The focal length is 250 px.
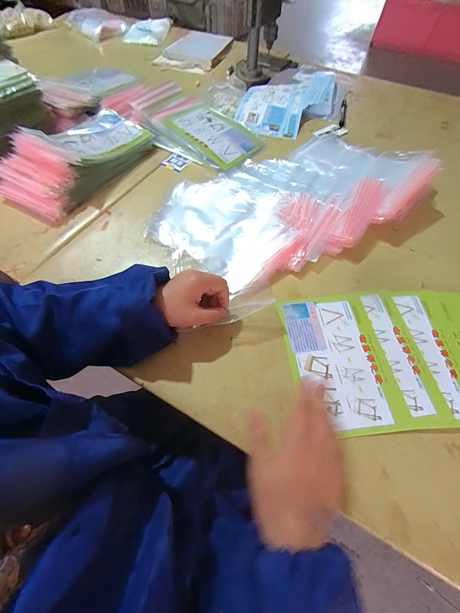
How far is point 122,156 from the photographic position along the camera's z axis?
1.826ft

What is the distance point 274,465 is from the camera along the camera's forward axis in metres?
0.25

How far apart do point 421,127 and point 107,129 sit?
81.3cm

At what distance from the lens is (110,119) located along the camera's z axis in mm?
601

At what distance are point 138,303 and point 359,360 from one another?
1.063ft

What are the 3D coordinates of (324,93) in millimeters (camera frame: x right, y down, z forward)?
(267, -600, 698)

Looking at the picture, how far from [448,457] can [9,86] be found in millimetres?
996

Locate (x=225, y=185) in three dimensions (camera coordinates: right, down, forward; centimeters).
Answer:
(-0.9, -25.9, 52.9)

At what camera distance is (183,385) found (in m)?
0.35

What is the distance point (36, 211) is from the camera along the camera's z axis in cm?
49.3

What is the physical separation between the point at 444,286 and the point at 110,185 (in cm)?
68.8

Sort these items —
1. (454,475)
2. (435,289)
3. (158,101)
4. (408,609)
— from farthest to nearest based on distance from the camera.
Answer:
(408,609) > (158,101) > (435,289) > (454,475)

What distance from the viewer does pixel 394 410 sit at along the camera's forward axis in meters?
0.34

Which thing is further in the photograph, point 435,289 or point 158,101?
point 158,101

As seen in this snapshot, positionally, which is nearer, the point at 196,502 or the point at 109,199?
the point at 196,502

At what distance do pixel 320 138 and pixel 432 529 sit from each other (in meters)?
0.74

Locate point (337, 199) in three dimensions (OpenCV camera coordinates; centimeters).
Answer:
(21.2, -21.2, 48.9)

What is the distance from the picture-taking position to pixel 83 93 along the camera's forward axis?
24.00 inches

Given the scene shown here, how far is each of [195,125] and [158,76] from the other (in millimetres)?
380

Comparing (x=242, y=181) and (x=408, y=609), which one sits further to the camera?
(x=408, y=609)

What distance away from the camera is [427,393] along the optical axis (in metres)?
0.34

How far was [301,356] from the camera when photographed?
1.227 feet

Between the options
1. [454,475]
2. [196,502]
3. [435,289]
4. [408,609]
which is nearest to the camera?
[454,475]
